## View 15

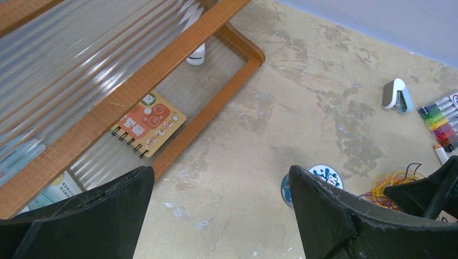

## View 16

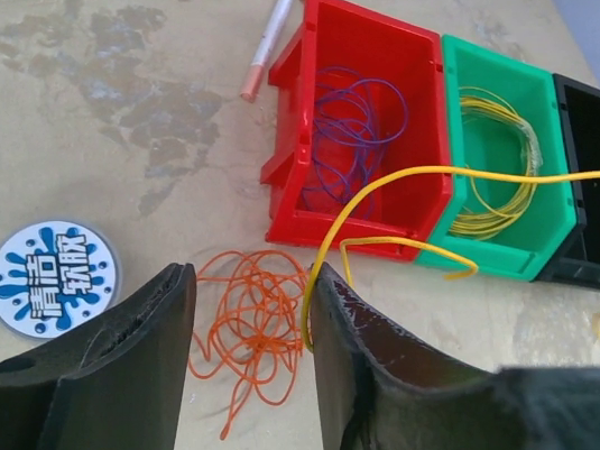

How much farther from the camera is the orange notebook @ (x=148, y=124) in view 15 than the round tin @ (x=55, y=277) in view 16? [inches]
3.3 inches
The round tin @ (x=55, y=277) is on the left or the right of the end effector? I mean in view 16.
Left
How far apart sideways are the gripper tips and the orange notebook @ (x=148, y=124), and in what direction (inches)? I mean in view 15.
4.3 inches left
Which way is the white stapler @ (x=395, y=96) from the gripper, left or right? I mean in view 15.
Right
